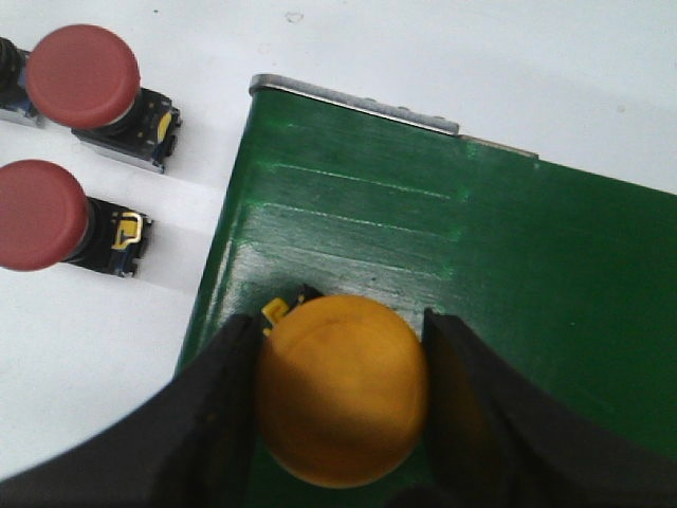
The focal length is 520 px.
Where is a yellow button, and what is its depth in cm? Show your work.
Pixel: (342, 370)
Edge pixels: (341, 295), (341, 487)
Span in pixels = 487 - 295 = 192 px
Actual span: about 3.9 cm
Distance from the camera = focal length * actual span / span in pixels = 520 * 3.9 / 192 = 10.6 cm
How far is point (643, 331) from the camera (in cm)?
19.4
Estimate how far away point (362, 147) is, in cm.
19.3
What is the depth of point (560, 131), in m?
0.277
